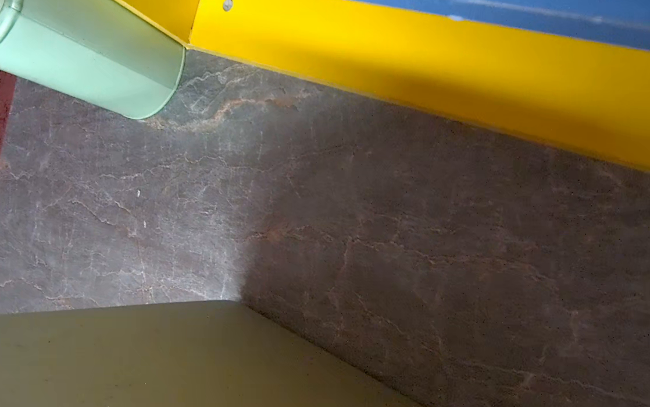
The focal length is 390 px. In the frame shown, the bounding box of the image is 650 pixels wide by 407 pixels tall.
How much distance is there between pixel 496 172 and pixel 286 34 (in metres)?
0.182

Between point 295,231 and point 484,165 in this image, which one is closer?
point 484,165

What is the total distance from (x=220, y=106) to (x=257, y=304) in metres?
0.162

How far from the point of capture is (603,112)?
231 mm

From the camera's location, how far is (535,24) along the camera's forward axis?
0.130m

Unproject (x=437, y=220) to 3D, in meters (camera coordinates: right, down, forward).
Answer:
(0.075, 0.012, 0.268)

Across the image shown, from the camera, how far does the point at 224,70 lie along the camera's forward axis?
13.64 inches

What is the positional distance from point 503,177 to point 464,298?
0.076m

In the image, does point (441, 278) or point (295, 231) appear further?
point (295, 231)

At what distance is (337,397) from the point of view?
21.9cm

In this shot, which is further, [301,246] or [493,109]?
[301,246]

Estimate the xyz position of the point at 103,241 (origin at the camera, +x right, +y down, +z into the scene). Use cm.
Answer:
(-22.7, 3.7, 38.8)

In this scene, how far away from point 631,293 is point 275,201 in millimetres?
238

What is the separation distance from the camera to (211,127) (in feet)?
1.140

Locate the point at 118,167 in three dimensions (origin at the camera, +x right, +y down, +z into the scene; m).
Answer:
(-0.207, -0.032, 0.388)

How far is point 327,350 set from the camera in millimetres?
289

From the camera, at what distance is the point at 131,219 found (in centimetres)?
37.6

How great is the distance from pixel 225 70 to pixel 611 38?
0.942ft

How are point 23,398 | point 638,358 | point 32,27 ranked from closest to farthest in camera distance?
point 23,398, point 638,358, point 32,27

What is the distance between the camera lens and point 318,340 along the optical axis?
29.2 centimetres

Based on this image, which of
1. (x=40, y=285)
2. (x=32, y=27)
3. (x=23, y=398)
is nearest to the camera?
(x=23, y=398)

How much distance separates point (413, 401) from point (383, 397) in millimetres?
29

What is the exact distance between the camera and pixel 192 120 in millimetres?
356
